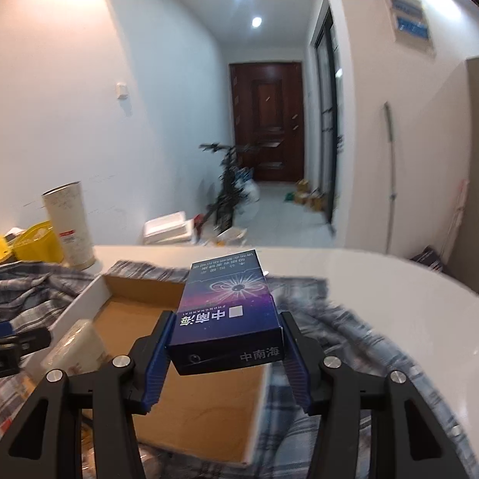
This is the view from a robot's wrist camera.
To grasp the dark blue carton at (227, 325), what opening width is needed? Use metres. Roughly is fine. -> ~0.05 metres.
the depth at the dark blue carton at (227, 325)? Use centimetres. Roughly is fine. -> ~10 centimetres.
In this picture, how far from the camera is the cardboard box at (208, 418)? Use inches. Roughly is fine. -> ~7 inches.
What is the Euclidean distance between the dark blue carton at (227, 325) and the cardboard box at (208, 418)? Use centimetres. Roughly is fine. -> ~14 centimetres.
